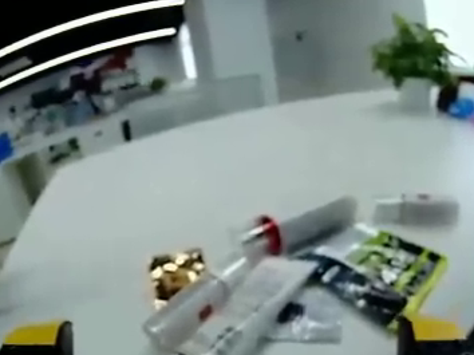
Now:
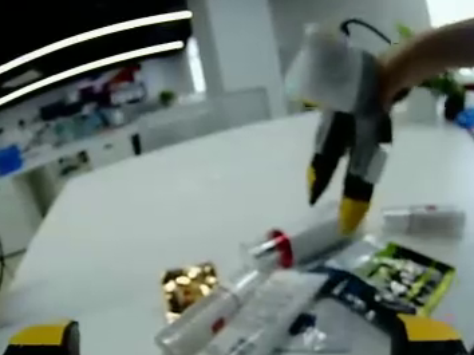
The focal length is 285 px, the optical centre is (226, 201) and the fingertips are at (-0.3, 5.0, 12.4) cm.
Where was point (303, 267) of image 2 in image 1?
[292, 254]
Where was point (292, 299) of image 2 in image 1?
[281, 287]
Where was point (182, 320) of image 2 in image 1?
[169, 308]
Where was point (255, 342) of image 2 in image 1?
[242, 330]
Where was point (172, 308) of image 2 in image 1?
[159, 295]
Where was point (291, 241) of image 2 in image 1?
[280, 228]
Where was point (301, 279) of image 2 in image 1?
[290, 266]
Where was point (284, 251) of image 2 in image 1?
[273, 237]
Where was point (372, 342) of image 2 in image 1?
[363, 331]
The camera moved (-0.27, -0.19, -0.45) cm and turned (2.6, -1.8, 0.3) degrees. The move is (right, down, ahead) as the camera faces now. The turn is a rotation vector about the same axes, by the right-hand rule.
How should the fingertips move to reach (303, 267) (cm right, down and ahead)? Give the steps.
In image 1: (292, 254)
Lens distortion: small
Corrected for the turn = (292, 254) rotated by (-2.6, 1.8, -0.3) degrees = (303, 268)
Shift in y = 268 - 267 = 1 px, too small to triangulate
Depth by eye ≈ 30.5 cm
Right of the camera ≈ 8.6 cm
Down from the camera ≈ 7.3 cm
Offset = (right, down, depth) - fingertips = (8.6, 7.3, 30.5) - (-0.3, 5.0, 12.4) = (8.9, 2.3, 18.1) cm
Between the fingers? no
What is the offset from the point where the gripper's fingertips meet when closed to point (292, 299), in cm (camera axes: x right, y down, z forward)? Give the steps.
In image 1: (281, 287)
Lens distortion: small
Corrected for the turn = (281, 287) rotated by (-2.6, 1.8, -0.3) degrees = (292, 302)
Shift in y = 302 - 299 = 3 px, too small to triangulate
Depth by eye ≈ 24.2 cm
Right of the camera ≈ 6.0 cm
Down from the camera ≈ 8.8 cm
Offset = (right, down, depth) - fingertips = (6.0, 8.8, 24.2) - (-0.3, 5.0, 12.4) = (6.3, 3.8, 11.8) cm
Between the fingers? no
